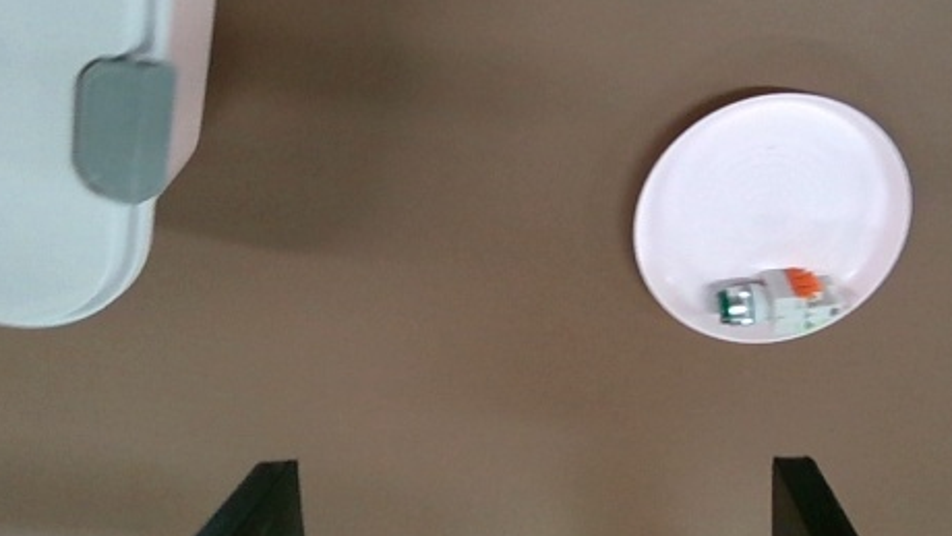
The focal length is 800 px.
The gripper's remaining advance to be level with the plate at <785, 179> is 377 mm.
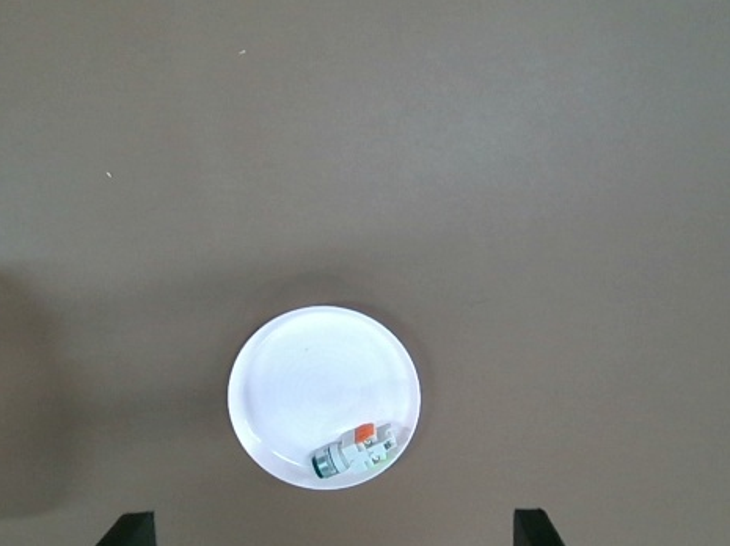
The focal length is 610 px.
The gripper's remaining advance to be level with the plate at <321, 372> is 426 mm.
